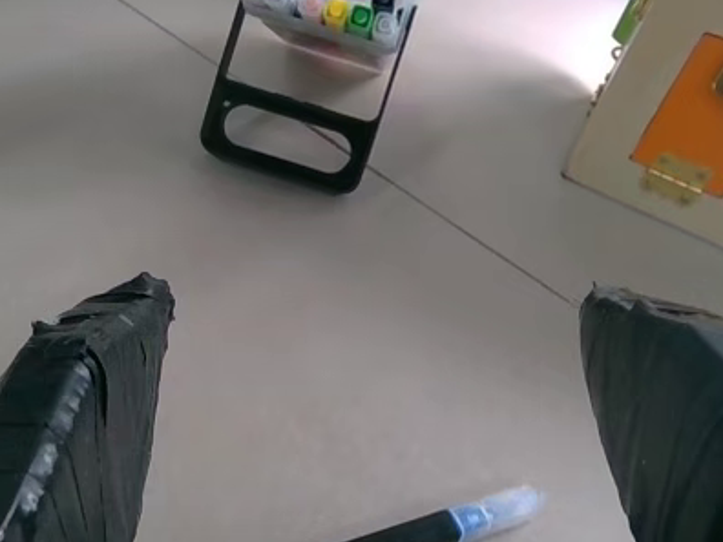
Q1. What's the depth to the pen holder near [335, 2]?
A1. ~0.312 meters

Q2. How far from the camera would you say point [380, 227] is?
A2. ~0.340 meters

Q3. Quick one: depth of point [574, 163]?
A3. ~0.400 meters

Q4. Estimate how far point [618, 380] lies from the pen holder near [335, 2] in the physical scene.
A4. ~0.259 meters

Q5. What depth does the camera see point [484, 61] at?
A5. ~0.498 meters

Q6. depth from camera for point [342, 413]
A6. ~0.258 meters

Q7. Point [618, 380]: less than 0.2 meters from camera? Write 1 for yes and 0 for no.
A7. 1

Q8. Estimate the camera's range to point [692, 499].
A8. ~0.075 meters

